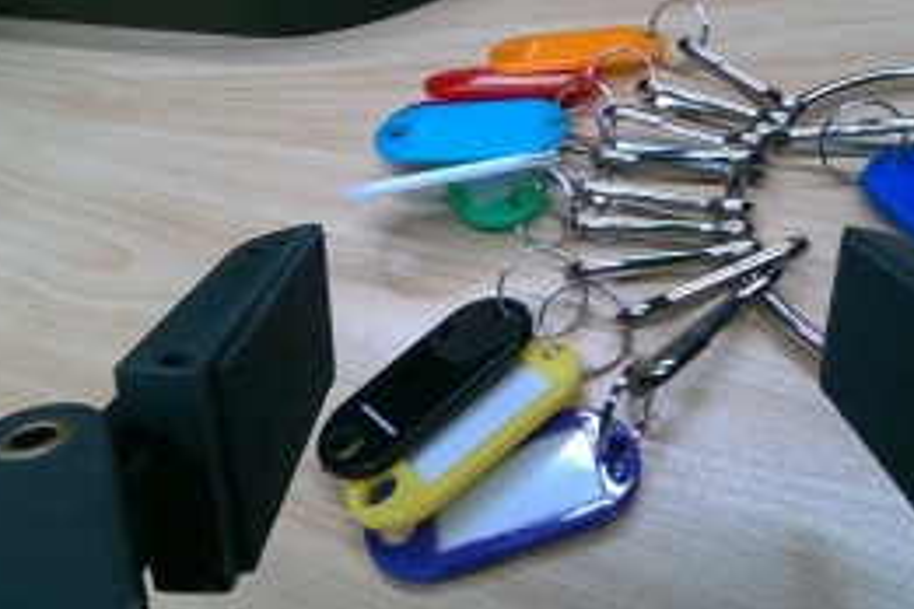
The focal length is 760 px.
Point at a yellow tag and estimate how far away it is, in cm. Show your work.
Location: (397, 498)
Opposite edges: (363, 521), (575, 354)
Size in the image = sqrt((575 - 363)^2 + (521 - 354)^2) = 270 px
Real size: about 4.6 cm
Distance from the camera = focal length * real size / size in the image = 760 * 4.6 / 270 = 12.9 cm
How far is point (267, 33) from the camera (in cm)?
24.7
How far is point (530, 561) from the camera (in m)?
0.122
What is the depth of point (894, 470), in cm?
8.6
